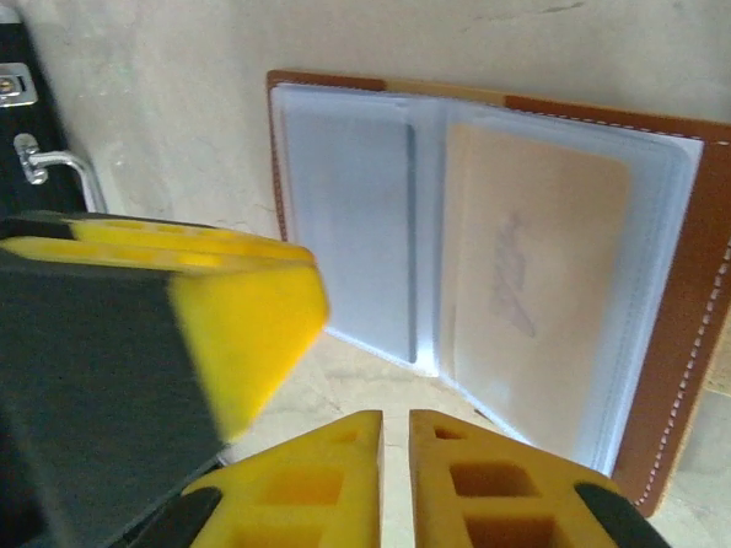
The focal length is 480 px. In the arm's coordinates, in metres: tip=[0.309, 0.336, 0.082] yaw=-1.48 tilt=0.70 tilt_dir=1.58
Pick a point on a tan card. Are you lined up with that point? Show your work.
Tan card: pixel (541, 290)
Spot straight below the gripper: (543, 303)
Error right in the image ~ -0.002 m
Error up in the image ~ 0.003 m
Image right, in the arm's axes = (cos(yaw), sin(yaw)) = (cos(-1.48), sin(-1.48)) = (0.091, -0.996)
Image up, in the arm's axes = (-sin(yaw), cos(yaw)) = (0.996, 0.091)
Move = error right * image right + error up * image up = -0.002 * (0.091, -0.996) + 0.003 * (0.996, 0.091) = (0.003, 0.002) m
Target = tip + move = (0.309, 0.336) + (0.003, 0.002) = (0.312, 0.338) m
Length of the move = sqrt(0.003**2 + 0.002**2) = 0.004 m
Lined up (within 0.02 m)? 0.004 < 0.02, so yes
